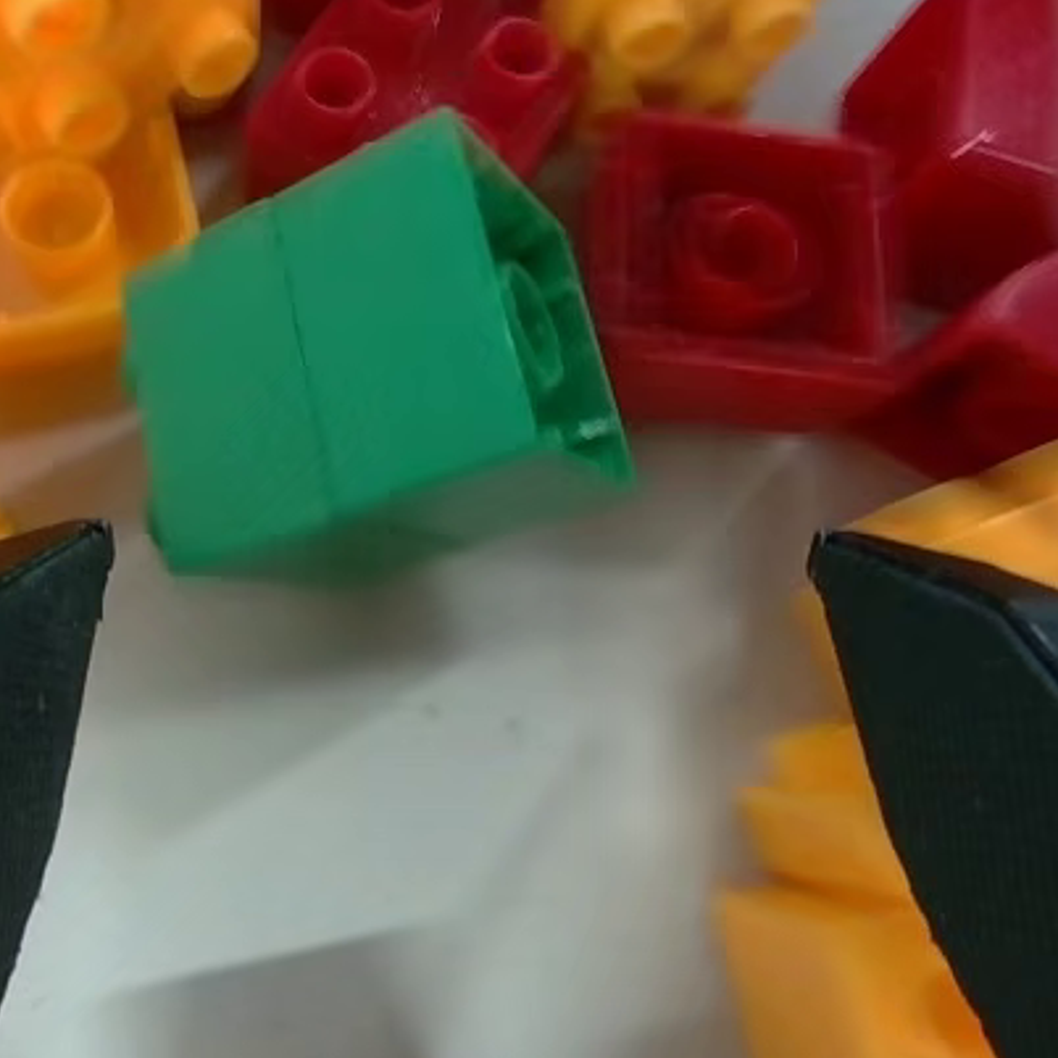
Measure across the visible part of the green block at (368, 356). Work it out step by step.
Physical size ≈ 4.6 cm
Opposite edges: (144, 431), (581, 286)
Size in pixels = √((581 - 144)² + (431 - 286)²) = 460 px
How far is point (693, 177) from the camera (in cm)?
12.3
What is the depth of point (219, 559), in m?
0.100
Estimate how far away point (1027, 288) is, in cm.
10.8
